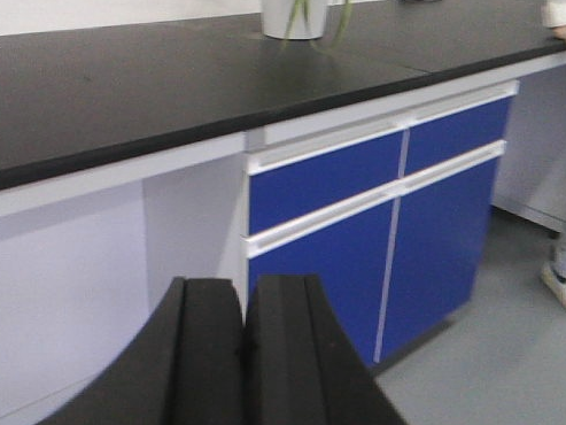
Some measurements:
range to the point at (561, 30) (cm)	139.5
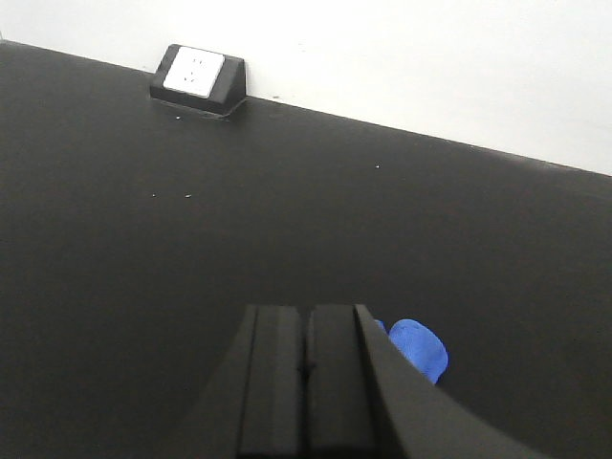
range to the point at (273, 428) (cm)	7.5
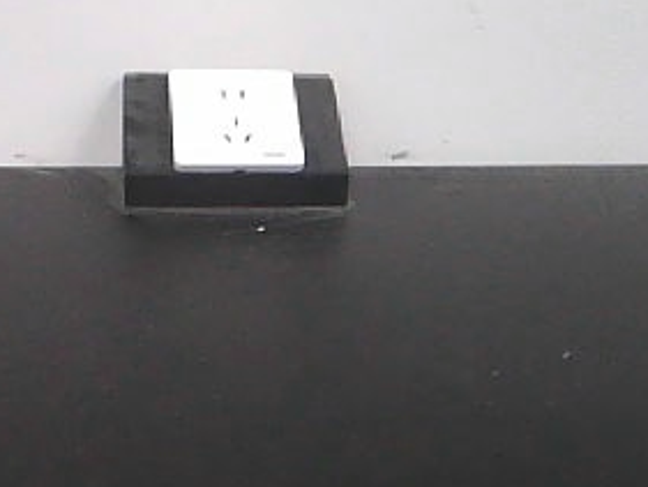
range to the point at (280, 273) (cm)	65.3
